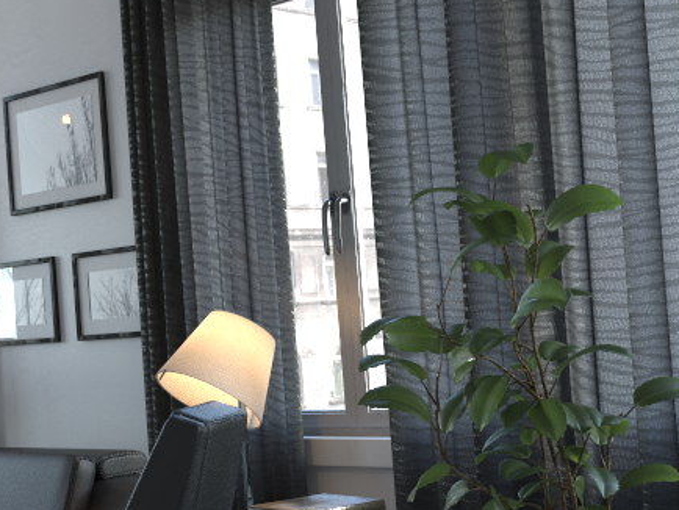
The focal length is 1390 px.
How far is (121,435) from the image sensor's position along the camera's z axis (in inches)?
195

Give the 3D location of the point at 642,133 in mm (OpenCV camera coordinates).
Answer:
(743, -300, 3567)

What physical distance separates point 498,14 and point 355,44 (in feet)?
1.99

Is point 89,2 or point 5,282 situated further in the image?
point 5,282

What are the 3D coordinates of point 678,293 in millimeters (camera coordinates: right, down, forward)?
(830, 96, 3565)

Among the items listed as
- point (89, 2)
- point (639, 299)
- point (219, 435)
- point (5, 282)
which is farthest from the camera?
point (5, 282)

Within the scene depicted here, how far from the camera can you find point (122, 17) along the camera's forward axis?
478 cm

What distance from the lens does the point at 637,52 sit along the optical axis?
3.58 m

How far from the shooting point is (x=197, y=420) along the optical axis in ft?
9.10

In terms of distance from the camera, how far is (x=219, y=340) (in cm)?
377

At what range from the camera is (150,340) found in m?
4.65

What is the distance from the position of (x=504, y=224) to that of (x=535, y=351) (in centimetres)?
30

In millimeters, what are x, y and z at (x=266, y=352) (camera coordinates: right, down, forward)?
(-202, 270, 3833)

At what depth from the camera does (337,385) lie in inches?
173

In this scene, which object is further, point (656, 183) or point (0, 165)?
point (0, 165)

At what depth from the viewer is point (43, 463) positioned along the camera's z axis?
4.18 meters

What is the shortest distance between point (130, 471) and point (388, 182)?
1.20 metres

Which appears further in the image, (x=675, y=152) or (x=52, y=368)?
(x=52, y=368)

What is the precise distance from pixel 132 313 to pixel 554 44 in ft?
6.25

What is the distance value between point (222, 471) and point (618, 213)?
132cm

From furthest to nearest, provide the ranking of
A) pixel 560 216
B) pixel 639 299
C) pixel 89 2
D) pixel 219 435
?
pixel 89 2 → pixel 639 299 → pixel 560 216 → pixel 219 435

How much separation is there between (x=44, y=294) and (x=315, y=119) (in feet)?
4.62

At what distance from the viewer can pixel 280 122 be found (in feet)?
14.9
